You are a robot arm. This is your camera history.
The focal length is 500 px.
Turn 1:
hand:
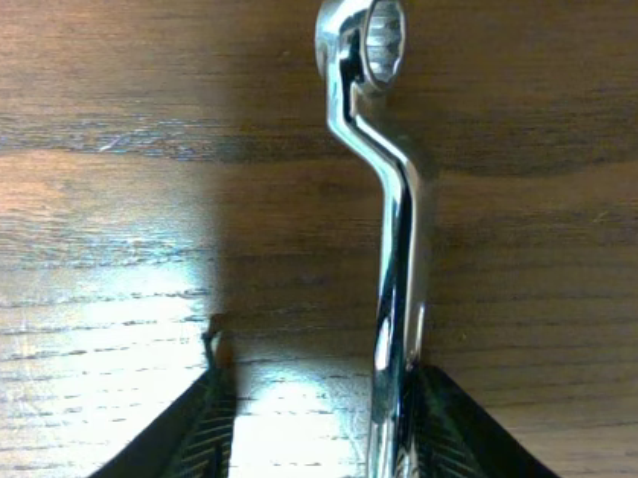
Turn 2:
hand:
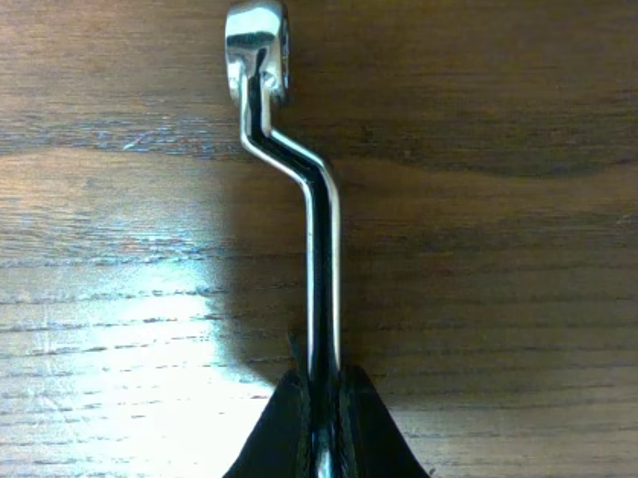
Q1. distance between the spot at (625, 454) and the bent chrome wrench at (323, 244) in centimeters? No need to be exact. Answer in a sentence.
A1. My estimate is 7cm.

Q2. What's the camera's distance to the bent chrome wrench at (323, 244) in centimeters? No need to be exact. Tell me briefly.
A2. 9cm, roughly.

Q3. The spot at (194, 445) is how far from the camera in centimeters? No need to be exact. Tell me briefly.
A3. 10cm.

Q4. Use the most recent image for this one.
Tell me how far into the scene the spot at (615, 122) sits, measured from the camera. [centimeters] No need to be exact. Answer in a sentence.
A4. The camera is 8cm from the spot at (615, 122).

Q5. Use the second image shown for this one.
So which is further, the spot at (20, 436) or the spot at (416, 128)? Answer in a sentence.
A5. The spot at (20, 436) lies farther out.

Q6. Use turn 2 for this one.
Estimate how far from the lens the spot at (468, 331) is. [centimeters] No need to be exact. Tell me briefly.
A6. 9cm.

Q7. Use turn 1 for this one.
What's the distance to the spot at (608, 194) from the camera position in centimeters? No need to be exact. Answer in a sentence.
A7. The camera is 8cm from the spot at (608, 194).

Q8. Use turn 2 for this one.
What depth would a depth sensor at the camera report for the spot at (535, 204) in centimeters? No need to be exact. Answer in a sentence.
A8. Its depth is about 9cm.

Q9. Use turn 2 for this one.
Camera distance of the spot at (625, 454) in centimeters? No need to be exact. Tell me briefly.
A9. Depth: 10cm.

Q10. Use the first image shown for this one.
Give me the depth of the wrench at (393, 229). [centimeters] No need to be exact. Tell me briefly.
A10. 9cm or so.

